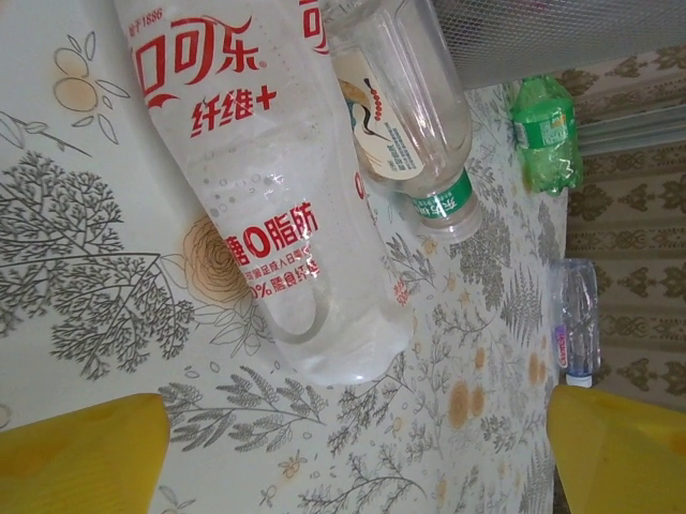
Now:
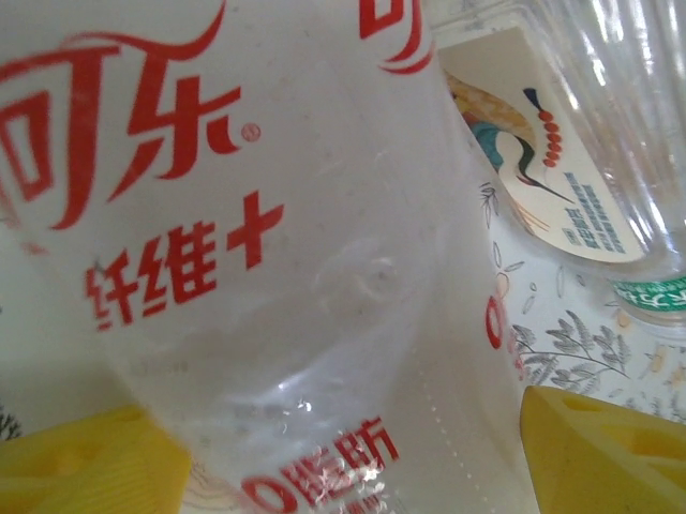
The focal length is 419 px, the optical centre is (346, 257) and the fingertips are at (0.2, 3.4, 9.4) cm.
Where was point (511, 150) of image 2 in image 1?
[360, 114]
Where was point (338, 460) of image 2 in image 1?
[291, 222]
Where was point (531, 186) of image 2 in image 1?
[370, 135]
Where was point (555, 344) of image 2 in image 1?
[392, 252]
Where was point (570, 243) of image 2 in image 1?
[392, 171]
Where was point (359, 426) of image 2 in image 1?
[301, 205]
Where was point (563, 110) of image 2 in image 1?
[380, 88]
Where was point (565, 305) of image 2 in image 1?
[395, 229]
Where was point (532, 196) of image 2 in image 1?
[371, 142]
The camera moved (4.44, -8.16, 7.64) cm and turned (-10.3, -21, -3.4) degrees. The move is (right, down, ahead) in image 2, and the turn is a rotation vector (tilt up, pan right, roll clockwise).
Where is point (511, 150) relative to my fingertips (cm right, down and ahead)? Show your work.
Same point in image 1: (360, 114)
Lens distortion: small
Corrected for the turn = (360, 114) rotated by (10.3, 21, 3.4) degrees = (545, 10)
Parallax in y = 10 − 150 = -140 px
Pixels from centre = 10 − 257 = -247 px
Depth = (focal length × move down − pixels from centre × move ahead) / parallax = (419 × (-8.16) − (-247) × 7.64) / (-140) = (-3419.04 − (-1887.08)) / (-140) = -1531.96 / (-140) = 10.9 cm
Right of the camera = (x − centre x) × depth / focal length = (511 − 346) × 10.9 / 419 = 4.3 cm
Down from the camera = (y − centre y) × depth / focal length = (150 − 257) × 10.9 / 419 = -2.8 cm
Offset = (right, down, depth) − fingertips = (4.3, -2.8, 10.9) − (0.2, 3.4, 9.4) = (4.1, -6.2, 1.5) cm
Would closing now pinch that exact spot? no
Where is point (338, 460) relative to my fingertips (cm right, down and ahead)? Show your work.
Same point in image 1: (291, 222)
Lens distortion: small
Corrected for the turn = (291, 222) rotated by (10.3, 21, 3.4) degrees = (453, 143)
Parallax in y = 143 − 460 = -317 px
Pixels from centre = 143 − 257 = -114 px
Depth = (focal length × move down − pixels from centre × move ahead) / parallax = (419 × (-8.16) − (-114) × 7.64) / (-317) = (-3419.04 − (-870.96)) / (-317) = -2548.08 / (-317) = 8.0 cm
Right of the camera = (x − centre x) × depth / focal length = (338 − 346) × 8.0 / 419 = -0.2 cm
Down from the camera = (y − centre y) × depth / focal length = (460 − 257) × 8.0 / 419 = 3.9 cm
Offset = (right, down, depth) − fingertips = (-0.2, 3.9, 8.0) − (0.2, 3.4, 9.4) = (-0.4, 0.5, -1.4) cm
Would closing now pinch that exact spot? yes
